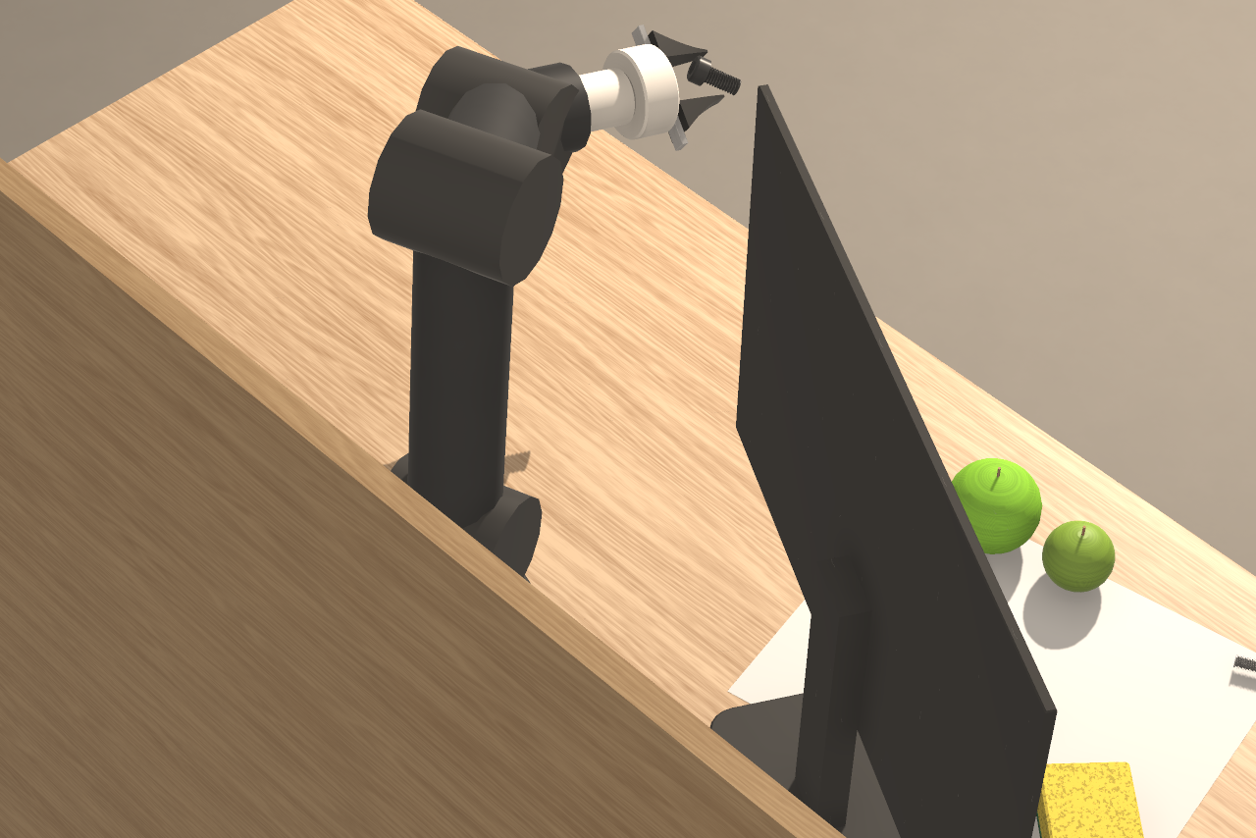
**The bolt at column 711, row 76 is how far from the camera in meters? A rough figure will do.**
~2.6 metres

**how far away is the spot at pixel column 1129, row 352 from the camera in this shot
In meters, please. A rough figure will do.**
~3.7 metres

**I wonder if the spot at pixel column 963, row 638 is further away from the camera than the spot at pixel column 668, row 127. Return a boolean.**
False

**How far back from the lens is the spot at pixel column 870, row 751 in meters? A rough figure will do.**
~2.2 metres

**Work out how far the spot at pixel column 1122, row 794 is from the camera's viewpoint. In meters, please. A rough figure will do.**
~2.3 metres

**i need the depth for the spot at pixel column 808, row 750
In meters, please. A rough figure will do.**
~2.3 metres

